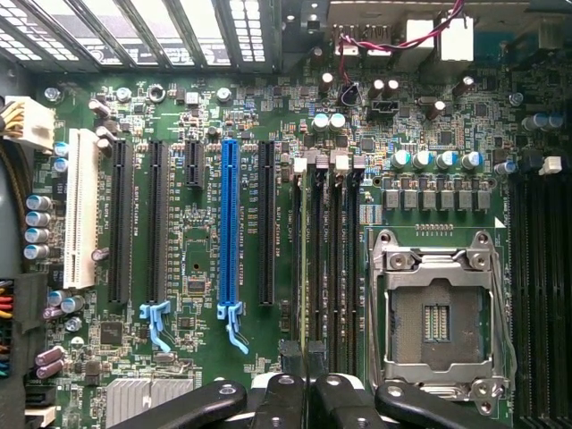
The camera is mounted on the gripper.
Question: The socket at <437, 313> is how far from the green motherboard at <267, 115> (millimeters)? Format: JSON
Answer: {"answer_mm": 148}

Question: Give the 3D distance separating the surface at <546, 337> and the surface at <423, 138>. [millimeters] Format: JSON
Answer: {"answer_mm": 131}

Question: Compute the depth of the green motherboard at <267, 115> in camera coordinates. [millimeters] Format: JSON
Answer: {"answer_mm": 204}

Question: The surface at <281, 327> is how far from the surface at <239, 206> (millimeters)? Format: JSON
Answer: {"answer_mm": 72}

Question: What is the distance between the camera and the socket at <437, 313> (millimeters)? Format: JSON
Answer: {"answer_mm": 196}

